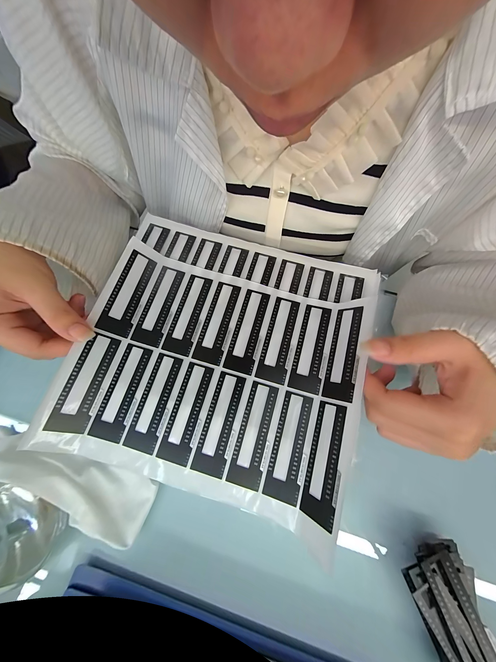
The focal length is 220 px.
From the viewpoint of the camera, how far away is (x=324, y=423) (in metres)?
0.19

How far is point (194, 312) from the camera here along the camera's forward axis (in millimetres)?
231

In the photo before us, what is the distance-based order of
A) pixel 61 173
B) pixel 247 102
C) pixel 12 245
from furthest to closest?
pixel 61 173 → pixel 12 245 → pixel 247 102

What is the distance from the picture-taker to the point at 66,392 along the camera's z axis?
190 millimetres

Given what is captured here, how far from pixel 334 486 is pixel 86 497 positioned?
0.22m

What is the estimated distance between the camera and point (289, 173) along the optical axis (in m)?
0.22

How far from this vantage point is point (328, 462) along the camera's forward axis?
6.87 inches

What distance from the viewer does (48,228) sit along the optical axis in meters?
0.19

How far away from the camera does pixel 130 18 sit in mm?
132

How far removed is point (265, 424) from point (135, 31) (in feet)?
0.95

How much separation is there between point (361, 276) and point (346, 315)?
5.8 cm

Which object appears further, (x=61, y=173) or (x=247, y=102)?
(x=61, y=173)

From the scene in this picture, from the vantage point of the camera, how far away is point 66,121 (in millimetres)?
208

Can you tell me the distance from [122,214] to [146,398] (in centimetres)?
24.6

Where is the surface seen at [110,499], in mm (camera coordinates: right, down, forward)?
(-134, 164, 214)

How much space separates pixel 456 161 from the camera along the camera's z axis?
0.16 metres

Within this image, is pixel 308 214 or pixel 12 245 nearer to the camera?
pixel 12 245

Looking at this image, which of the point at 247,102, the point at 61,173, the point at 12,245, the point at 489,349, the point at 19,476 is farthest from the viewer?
the point at 61,173

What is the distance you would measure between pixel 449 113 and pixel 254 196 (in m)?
0.16

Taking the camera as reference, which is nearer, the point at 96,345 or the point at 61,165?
the point at 96,345

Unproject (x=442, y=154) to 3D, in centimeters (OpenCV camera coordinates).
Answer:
(14.3, -13.0, 16.2)

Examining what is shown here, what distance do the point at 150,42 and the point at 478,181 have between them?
266mm

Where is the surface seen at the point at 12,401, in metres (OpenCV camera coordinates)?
(-0.298, 0.089, 0.279)
